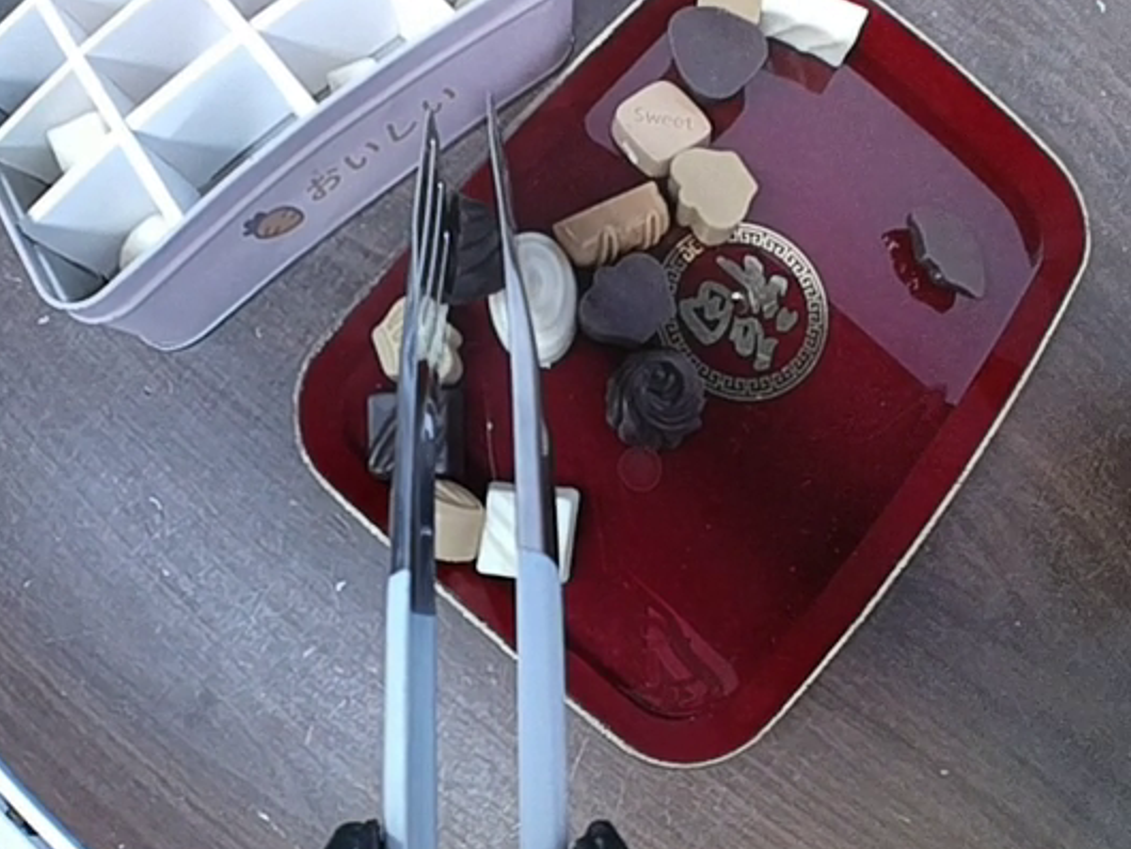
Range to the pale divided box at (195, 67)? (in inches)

6.9in

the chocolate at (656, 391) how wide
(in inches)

1.1in

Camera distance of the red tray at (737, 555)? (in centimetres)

20.1cm

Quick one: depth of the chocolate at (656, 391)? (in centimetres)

18.9cm

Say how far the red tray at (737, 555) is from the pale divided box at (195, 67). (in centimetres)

21.2cm

